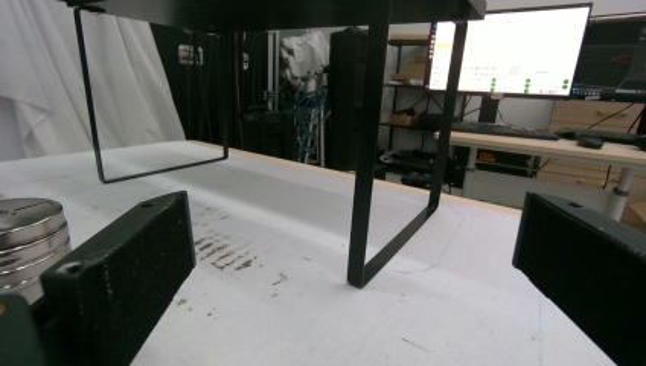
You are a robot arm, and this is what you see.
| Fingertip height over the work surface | 96 mm. |
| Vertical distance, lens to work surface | 134 mm. |
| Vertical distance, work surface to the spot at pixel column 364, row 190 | 72 mm. |
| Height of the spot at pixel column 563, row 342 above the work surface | 0 mm. |
